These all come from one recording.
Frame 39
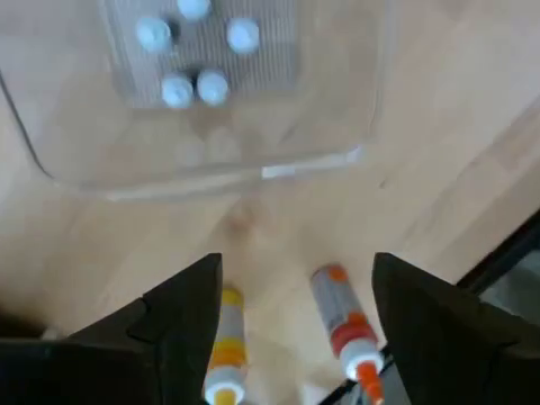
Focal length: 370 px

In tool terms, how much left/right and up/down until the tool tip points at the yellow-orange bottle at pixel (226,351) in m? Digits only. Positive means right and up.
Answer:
(-0.036, -0.133)
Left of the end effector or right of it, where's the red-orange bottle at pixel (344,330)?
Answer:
right
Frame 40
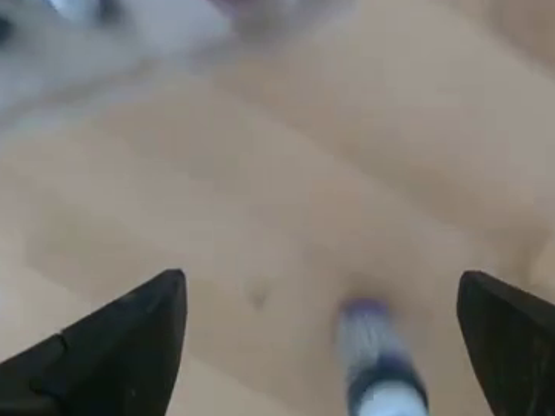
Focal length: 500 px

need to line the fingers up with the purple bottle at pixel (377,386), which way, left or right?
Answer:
right
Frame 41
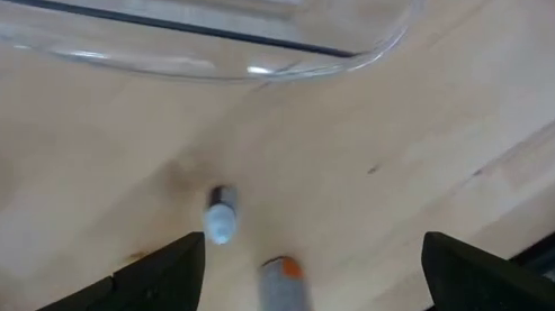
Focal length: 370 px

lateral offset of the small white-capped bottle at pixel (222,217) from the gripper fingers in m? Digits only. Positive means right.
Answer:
-0.038
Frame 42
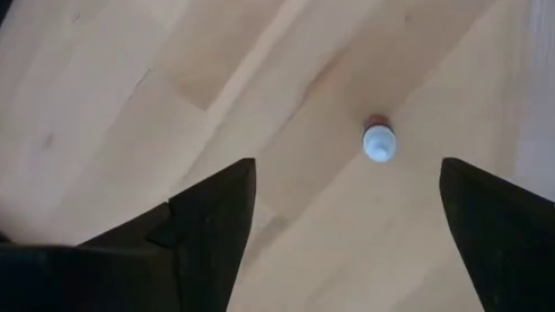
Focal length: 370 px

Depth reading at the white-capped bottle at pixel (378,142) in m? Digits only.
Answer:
0.208
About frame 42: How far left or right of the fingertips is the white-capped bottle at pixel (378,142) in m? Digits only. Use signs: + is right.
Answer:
+0.024
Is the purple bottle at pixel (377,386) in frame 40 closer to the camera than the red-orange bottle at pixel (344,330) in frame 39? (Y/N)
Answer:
Y
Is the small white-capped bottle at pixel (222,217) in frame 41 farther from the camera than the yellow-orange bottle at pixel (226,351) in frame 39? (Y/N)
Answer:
N
